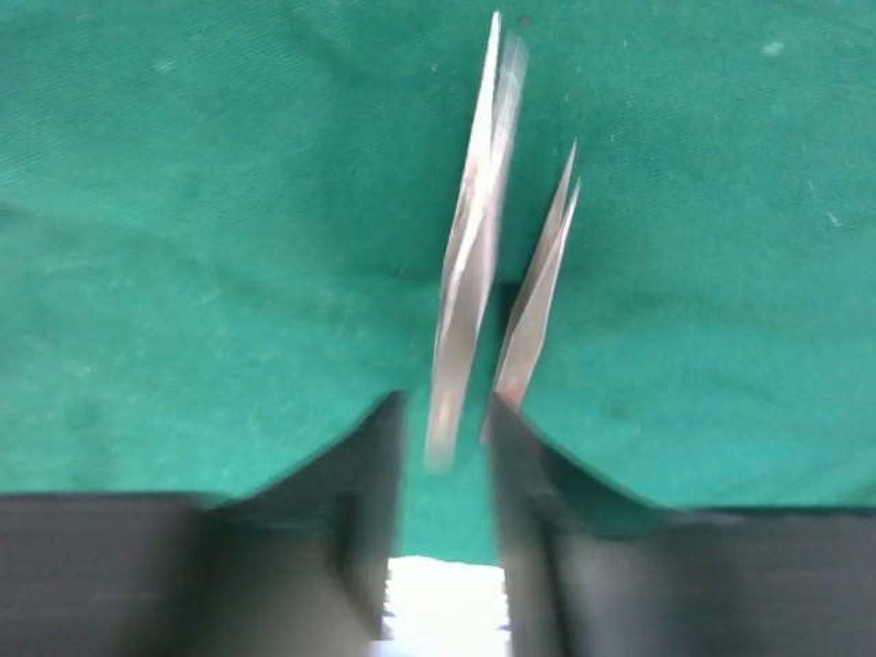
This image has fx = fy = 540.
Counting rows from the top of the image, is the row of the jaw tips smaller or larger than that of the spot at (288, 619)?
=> The row number is smaller for the jaw tips.
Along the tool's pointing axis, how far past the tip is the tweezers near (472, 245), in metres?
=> 0.018 metres more.
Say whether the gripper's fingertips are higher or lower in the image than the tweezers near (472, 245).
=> In the image, the gripper's fingertips appear lower than the tweezers near (472, 245).
